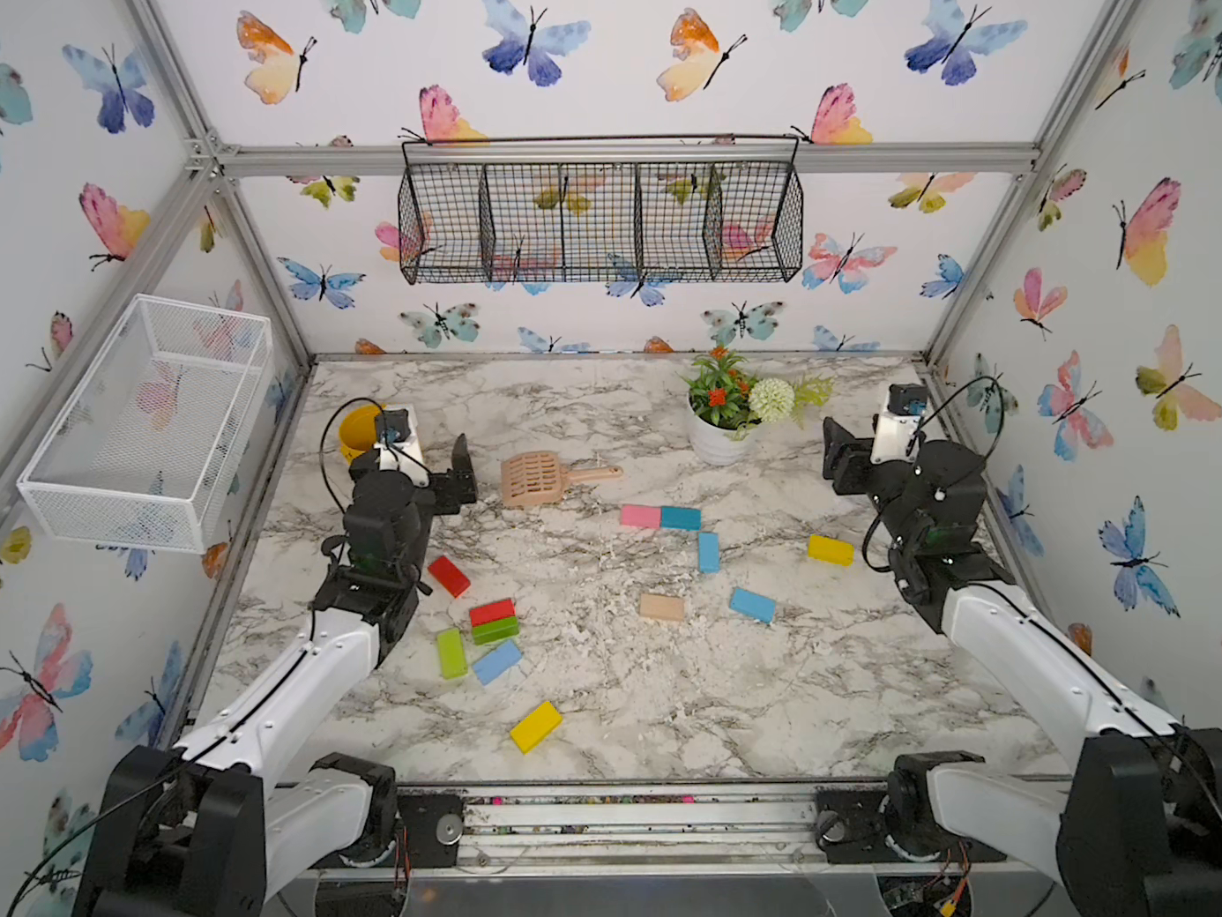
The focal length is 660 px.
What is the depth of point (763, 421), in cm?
97.0
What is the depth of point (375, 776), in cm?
65.1
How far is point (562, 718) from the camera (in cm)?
83.1
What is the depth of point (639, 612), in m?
0.917
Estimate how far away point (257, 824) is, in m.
0.421
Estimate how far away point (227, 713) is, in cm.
47.4
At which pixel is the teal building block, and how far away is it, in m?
(758, 606), 0.919 m
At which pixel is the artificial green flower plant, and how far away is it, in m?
(723, 398), 0.967 m
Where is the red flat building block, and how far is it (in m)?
(500, 608), 0.927 m
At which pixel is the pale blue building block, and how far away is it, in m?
(497, 661), 0.876 m
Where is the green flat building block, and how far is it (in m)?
(504, 627), 0.878 m
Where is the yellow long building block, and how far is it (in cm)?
(536, 726), 82.6 cm
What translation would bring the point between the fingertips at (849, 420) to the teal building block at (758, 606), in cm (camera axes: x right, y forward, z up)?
-9.3, 8.3, -25.7
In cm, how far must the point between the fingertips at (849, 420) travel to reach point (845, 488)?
10.7
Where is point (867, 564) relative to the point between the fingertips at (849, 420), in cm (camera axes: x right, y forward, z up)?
-1.4, -8.5, -16.3
